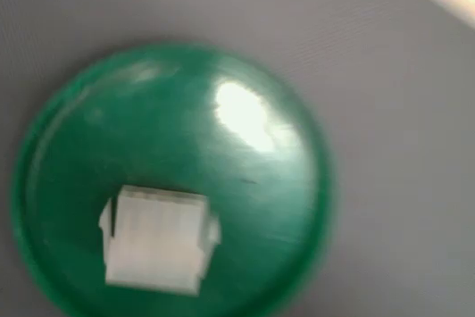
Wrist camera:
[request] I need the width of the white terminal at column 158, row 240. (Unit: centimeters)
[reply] 3.3 centimeters
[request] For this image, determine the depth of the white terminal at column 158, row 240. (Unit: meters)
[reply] 0.155 meters
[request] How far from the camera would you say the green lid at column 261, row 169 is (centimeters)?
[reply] 16.6 centimeters
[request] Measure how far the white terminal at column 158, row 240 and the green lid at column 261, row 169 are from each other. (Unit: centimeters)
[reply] 3.8 centimeters
